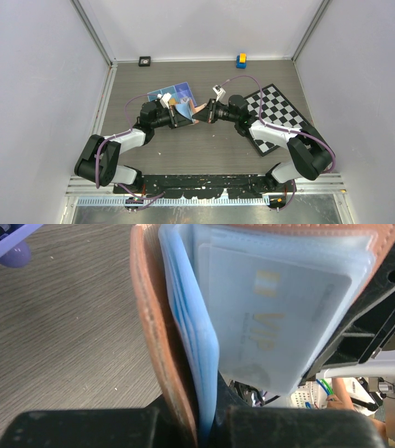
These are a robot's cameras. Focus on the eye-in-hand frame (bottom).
What's the distance to the pale credit card marked VIP at column 271, row 317 from the camera position? Give it in mm. Format: JSON -> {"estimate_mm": 96}
From the camera, how far is the spot at pixel column 384, row 420? Give it in mm. Format: JSON -> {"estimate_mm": 962}
Can you tell how far the spot at pixel column 209, row 385 is from the camera? Give it in mm. Format: JSON -> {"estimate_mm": 71}
At what distance from the camera does the spot at pixel column 222, row 255 appear? Give it in mm. Format: JSON -> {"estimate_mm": 86}
What depth would a depth sensor at the camera report for the spot at pixel column 78, row 381? Give it in mm. Format: JSON -> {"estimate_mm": 208}
